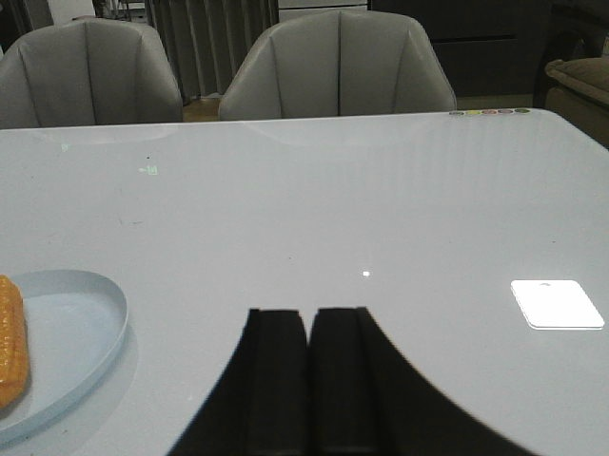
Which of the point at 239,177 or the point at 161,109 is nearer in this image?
the point at 239,177

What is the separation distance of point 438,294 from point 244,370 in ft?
1.118

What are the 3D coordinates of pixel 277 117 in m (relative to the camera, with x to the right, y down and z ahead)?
(-0.052, -0.215, 1.007)

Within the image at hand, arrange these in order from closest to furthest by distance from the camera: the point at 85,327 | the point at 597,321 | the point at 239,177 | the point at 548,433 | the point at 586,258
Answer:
the point at 548,433
the point at 597,321
the point at 85,327
the point at 586,258
the point at 239,177

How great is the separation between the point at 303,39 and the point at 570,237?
2.308 ft

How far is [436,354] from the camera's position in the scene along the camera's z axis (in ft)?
1.123

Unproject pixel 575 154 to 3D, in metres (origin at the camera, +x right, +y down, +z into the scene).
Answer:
(0.374, -0.086, 0.646)

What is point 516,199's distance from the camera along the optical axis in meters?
0.540

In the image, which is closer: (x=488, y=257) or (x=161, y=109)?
(x=488, y=257)

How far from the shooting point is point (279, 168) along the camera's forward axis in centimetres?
66.4

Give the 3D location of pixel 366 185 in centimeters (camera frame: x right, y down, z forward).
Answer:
(8.3, -4.0, 59.7)

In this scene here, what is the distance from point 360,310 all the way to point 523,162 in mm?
599

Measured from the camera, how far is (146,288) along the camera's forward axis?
43.4cm

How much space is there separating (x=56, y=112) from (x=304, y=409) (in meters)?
1.256

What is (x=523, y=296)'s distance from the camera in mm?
393

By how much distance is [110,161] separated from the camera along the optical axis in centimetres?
72.6

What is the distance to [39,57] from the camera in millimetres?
1111

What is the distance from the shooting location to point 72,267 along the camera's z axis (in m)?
0.472

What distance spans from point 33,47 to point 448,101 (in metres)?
0.946

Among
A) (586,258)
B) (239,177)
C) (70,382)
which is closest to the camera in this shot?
(70,382)

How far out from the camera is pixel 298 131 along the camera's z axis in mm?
800

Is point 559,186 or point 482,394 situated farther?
point 559,186

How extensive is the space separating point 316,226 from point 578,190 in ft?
1.023
